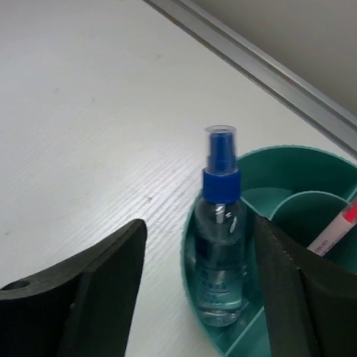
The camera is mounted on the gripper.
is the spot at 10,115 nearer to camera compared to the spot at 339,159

Nope.

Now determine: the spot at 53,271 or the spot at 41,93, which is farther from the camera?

The spot at 41,93.

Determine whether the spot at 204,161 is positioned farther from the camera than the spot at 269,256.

Yep.

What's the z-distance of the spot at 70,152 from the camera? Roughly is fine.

~12in.

